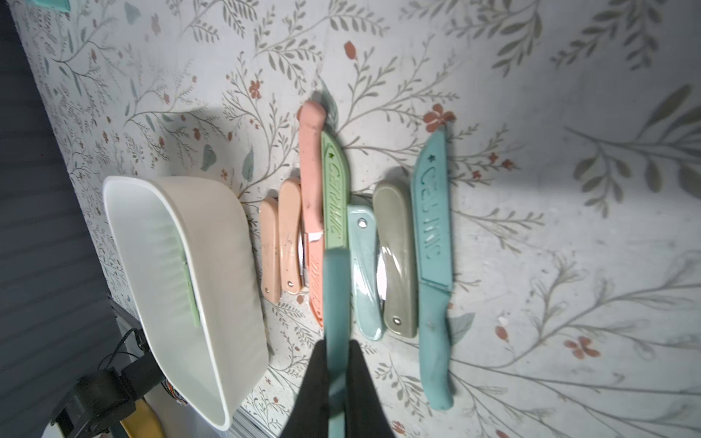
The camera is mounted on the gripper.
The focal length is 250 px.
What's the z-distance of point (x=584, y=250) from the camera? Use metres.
0.112
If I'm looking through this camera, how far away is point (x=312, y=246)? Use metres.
0.195
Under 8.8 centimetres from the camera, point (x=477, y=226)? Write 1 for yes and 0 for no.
0
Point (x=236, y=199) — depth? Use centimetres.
23.1
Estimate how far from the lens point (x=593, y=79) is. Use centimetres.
9.7
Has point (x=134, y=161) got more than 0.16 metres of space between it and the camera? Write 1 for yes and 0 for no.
1
